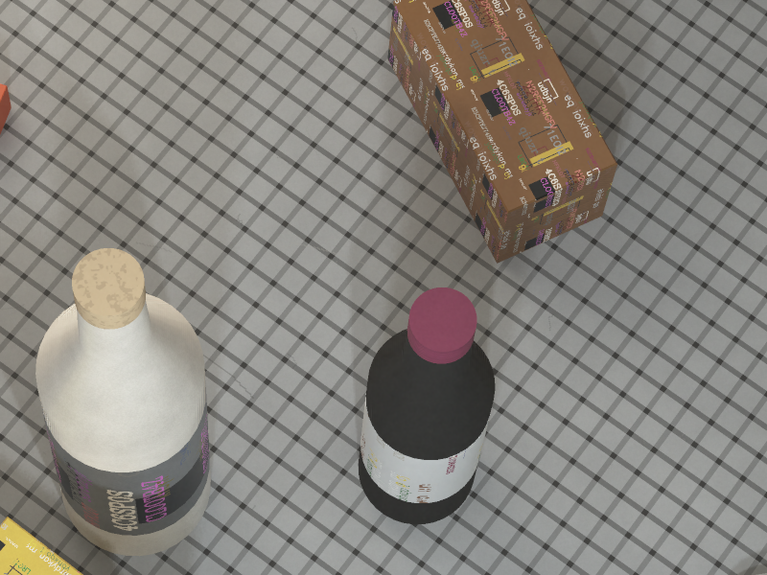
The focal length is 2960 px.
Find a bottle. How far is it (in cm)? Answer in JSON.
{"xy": [126, 410], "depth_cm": 130.3}
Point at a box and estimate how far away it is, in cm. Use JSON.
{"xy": [501, 118], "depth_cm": 150.6}
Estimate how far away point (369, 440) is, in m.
1.429
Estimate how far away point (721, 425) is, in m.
1.532
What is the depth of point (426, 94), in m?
1.546
